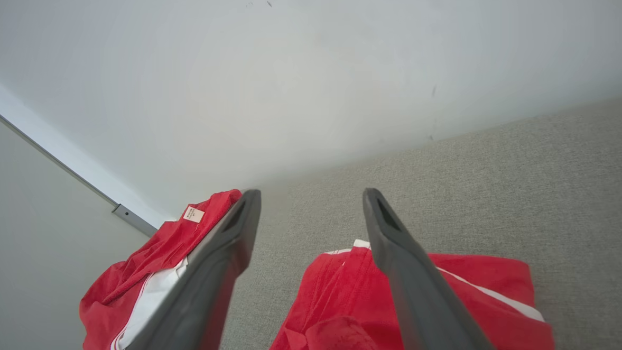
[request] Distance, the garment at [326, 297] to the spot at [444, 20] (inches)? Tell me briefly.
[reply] approx 14.4 inches
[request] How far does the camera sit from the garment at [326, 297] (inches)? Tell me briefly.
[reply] Somewhere near 7.6 inches.
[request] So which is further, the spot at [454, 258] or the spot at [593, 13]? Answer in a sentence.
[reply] The more distant is the spot at [593, 13].
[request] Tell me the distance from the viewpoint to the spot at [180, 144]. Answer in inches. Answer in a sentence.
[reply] I'd say 27.7 inches.
